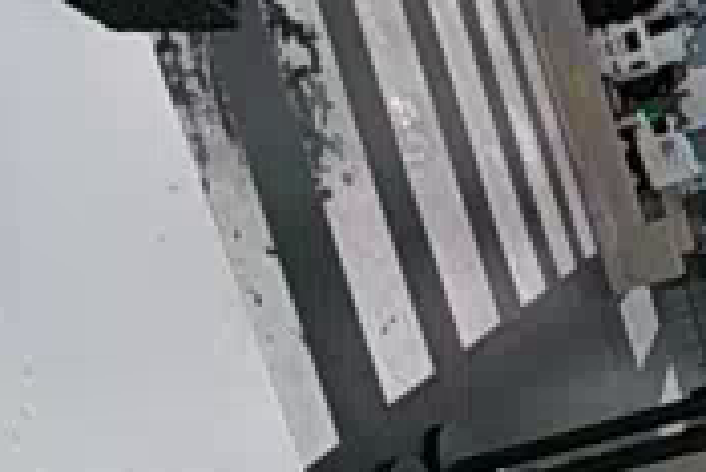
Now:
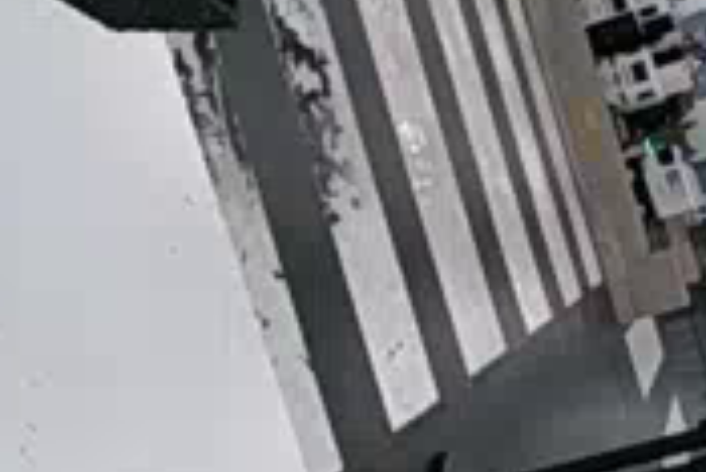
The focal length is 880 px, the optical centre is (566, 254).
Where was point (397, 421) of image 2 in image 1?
[392, 395]
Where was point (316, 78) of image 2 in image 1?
[305, 54]
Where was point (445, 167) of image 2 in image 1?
[437, 141]
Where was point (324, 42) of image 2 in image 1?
[313, 17]
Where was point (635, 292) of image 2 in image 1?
[629, 262]
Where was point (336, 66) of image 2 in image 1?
[325, 41]
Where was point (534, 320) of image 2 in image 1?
[528, 292]
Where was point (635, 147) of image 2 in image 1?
[628, 117]
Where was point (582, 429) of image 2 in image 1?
[578, 399]
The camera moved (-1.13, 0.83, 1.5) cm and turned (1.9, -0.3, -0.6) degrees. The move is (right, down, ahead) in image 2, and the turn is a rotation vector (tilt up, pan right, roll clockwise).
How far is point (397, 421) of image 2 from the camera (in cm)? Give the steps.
In image 1: (392, 395)
Lens distortion: small
Without the rotation = (392, 395) rotated by (-1.9, 0.3, 0.6) degrees = (394, 423)
Shift in x = 394 - 397 = -3 px, too small to triangulate
Estimated depth ~ 253.3 cm
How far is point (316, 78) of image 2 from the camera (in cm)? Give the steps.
In image 1: (305, 54)
Lens distortion: small
Without the rotation = (305, 54) rotated by (-1.9, 0.3, 0.6) degrees = (314, 82)
Shift in y = 82 - 78 = 4 px, too small to triangulate
Estimated depth ~ 264.5 cm
